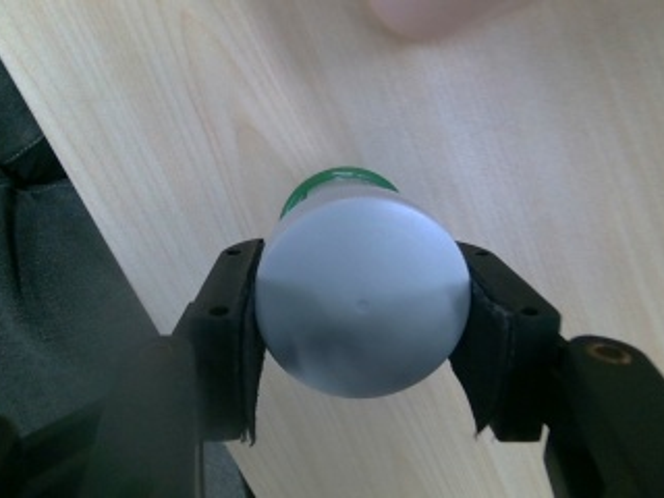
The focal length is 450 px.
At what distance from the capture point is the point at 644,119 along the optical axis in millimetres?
170

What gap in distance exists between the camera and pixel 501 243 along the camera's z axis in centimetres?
18.3

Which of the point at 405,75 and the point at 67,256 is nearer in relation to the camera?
the point at 405,75

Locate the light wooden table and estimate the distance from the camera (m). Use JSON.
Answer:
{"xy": [546, 133], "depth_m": 0.171}

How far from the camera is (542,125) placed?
170 millimetres

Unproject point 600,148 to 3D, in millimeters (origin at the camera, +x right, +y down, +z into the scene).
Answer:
(101, -38, 173)

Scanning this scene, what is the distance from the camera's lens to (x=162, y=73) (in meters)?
0.165

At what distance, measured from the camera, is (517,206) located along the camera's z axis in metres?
0.178

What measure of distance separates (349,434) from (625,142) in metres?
0.165

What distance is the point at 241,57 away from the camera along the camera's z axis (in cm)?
16.3

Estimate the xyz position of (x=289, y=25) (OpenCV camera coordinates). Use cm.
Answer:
(-1.5, -8.0, 16.1)

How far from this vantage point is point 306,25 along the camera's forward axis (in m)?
0.161

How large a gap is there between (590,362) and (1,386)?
0.302m

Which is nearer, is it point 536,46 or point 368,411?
point 536,46

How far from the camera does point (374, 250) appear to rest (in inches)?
3.24

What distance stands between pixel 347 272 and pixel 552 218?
12.9 centimetres

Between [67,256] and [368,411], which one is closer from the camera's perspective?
[368,411]

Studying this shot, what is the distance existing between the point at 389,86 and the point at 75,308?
0.697 ft
